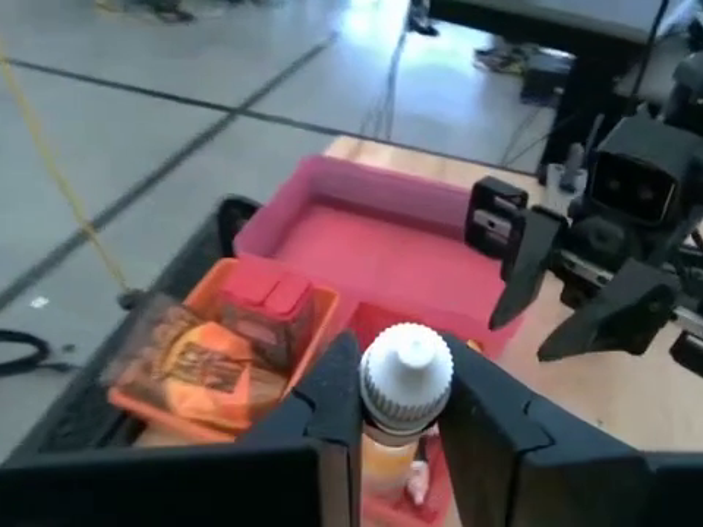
**Of the two, pixel (233, 65) and pixel (672, 232), which one is farther back?**
Pixel (233, 65)

**For my depth test, please say which of pixel (59, 151) and pixel (643, 460) is the farther object.**
Pixel (59, 151)

**is pixel (196, 88) further away than 4 ft from cam**
Yep

**Pixel (601, 152) is how far from pixel (160, 62)?**
~11.0 ft

**Find the distance between pixel (601, 152) and the camera.**
~0.9 ft

**What depth does the camera see pixel (160, 62) at?**
~10.1 ft

